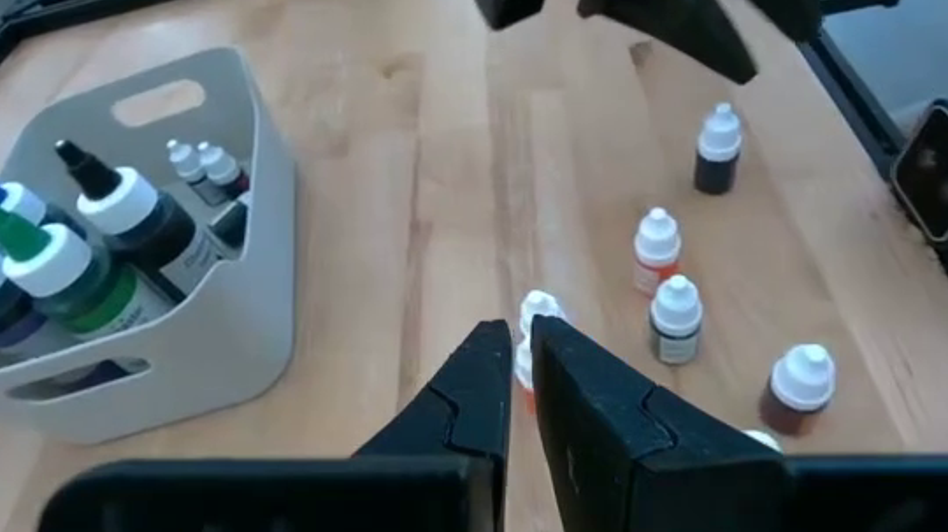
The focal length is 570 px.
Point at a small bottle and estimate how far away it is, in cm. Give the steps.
Position in the image: (676, 304)
Edge pixels: (650, 319), (701, 319)
Span in pixels = 701 - 650 = 51 px
Actual span ≈ 1.8 cm
Depth = focal length * actual span / span in pixels = 570 * 1.8 / 51 = 20.1 cm
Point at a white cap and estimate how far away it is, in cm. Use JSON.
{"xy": [801, 383], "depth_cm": 18.2}
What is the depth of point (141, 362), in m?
0.258
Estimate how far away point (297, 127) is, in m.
0.408
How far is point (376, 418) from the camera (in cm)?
25.4
